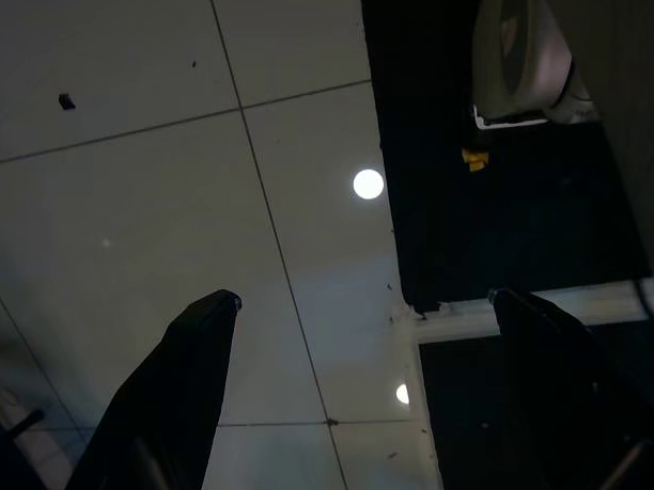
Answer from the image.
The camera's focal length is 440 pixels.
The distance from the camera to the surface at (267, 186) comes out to 64.8 cm.
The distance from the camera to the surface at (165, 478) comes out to 6.9 cm.
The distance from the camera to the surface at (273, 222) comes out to 67.1 cm.
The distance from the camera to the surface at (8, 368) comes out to 88.6 cm.
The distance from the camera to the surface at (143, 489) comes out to 6.6 cm.
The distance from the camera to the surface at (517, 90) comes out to 25.6 cm.
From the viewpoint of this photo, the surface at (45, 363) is 86.9 cm away.
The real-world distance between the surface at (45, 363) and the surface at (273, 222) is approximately 58.1 cm.
